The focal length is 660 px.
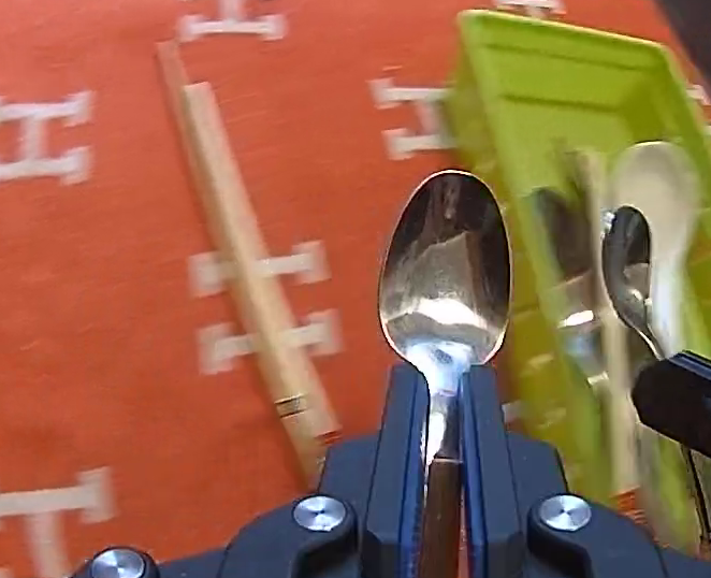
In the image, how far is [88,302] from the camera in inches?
8.63

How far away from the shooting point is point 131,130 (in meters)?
0.251

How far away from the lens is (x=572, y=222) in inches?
9.97

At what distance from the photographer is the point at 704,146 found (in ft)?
0.896

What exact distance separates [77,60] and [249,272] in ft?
0.409

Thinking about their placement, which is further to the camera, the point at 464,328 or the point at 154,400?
the point at 154,400

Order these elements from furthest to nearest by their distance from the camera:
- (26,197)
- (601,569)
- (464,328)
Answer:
1. (26,197)
2. (464,328)
3. (601,569)

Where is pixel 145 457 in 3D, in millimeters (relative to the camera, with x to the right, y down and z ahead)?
(-69, 55, 204)

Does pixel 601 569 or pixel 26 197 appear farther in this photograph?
pixel 26 197

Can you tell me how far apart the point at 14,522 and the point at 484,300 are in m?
0.163

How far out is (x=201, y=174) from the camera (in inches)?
9.84

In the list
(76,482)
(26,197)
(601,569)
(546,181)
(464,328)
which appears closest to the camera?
(601,569)

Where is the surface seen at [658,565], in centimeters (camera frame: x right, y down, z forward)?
(3.6, 3.5, 7.0)

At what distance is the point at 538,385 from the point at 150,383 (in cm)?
13.3

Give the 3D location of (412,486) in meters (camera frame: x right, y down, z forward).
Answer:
(0.008, 0.029, 0.094)

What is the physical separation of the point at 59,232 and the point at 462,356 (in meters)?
0.164

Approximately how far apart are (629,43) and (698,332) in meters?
0.146

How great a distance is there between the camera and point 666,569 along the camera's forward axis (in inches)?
2.85

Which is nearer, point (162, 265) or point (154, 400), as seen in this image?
point (154, 400)

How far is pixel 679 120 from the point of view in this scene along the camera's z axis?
28.8 cm

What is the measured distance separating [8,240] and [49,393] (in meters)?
0.059

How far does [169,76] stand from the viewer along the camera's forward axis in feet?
0.871

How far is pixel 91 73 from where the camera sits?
0.257 metres
